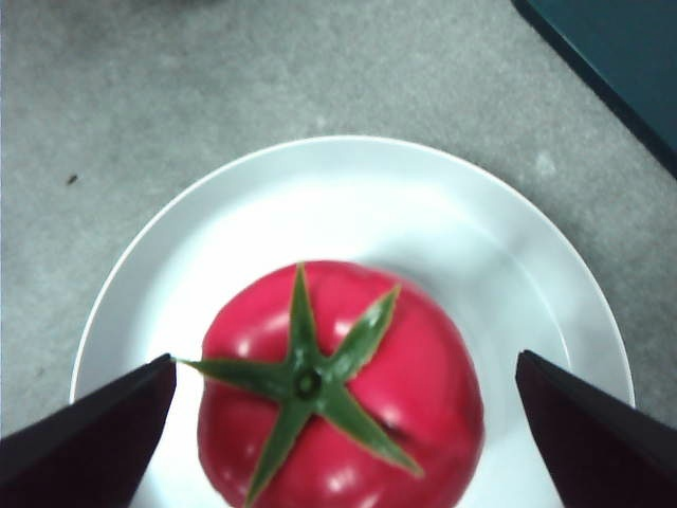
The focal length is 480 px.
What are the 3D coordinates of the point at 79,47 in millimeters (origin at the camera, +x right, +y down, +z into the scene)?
(-114, -88, 205)

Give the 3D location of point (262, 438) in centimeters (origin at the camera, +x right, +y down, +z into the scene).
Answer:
(-1.9, 4.2, 10.9)

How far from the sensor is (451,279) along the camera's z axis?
17.5 cm

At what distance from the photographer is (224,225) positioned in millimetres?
181

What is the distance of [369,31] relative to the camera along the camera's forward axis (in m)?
0.20

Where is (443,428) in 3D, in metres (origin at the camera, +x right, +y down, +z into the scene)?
(0.022, 0.040, 0.110)

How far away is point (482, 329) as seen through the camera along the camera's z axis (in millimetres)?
172

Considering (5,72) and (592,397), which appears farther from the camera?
(5,72)

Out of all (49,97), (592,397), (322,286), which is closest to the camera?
(592,397)

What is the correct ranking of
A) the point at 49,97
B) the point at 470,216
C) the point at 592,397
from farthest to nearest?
the point at 49,97 > the point at 470,216 > the point at 592,397

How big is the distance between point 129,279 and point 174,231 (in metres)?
0.02

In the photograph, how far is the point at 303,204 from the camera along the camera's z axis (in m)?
0.18

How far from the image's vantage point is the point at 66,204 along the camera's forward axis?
0.19 m

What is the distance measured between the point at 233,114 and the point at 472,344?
0.13 m

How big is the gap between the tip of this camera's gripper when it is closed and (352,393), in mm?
13

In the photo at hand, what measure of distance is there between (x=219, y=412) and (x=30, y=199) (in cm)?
14.2

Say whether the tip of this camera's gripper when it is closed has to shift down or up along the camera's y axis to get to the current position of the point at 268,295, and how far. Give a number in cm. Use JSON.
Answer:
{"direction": "up", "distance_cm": 1.8}

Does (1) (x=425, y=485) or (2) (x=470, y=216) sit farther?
(2) (x=470, y=216)

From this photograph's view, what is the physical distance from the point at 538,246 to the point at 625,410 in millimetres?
83

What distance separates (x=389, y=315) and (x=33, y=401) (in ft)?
0.51

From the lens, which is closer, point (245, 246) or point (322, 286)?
point (322, 286)

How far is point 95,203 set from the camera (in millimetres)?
193

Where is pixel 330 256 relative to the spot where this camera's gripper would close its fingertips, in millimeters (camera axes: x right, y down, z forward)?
(-7, -28, 56)

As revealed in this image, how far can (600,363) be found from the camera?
0.16 metres

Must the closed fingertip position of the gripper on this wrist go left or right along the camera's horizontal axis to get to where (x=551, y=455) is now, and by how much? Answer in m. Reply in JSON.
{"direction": "right", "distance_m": 0.044}

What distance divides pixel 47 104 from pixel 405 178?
6.07 inches

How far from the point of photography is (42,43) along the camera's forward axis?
206mm
